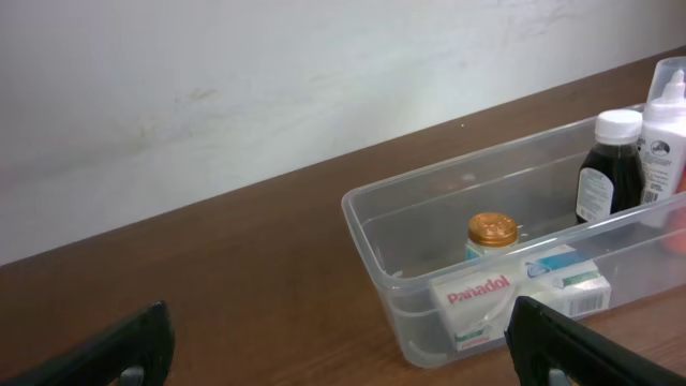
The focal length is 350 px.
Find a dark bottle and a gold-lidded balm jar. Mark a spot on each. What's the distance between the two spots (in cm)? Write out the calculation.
Dark bottle: pixel (611, 172), depth: about 29.1 cm
Gold-lidded balm jar: pixel (494, 235), depth: about 28.8 cm
Offset in the image plane: about 11.4 cm
Depth offset = 29.1 - 28.8 = 0.3 cm
Straight-line distance = sqrt(offset in the image plane^2 + depth offset^2) = sqrt(11.4^2 + 0.3^2) = 11.4 cm
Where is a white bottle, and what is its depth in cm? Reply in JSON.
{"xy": [662, 132], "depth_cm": 27.7}
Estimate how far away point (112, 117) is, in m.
0.517
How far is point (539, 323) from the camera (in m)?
0.081
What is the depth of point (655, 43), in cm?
72.9
